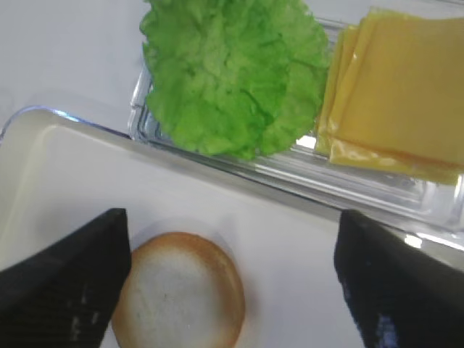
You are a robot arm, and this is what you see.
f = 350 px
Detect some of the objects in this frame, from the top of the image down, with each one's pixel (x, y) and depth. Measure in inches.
green lettuce: [244, 79], 9.1 in
yellow cheese slice: [402, 94], 8.2 in
white tray: [57, 173], 11.7 in
clear plastic tray: [402, 202], 8.8 in
round bread bun: [180, 290], 9.7 in

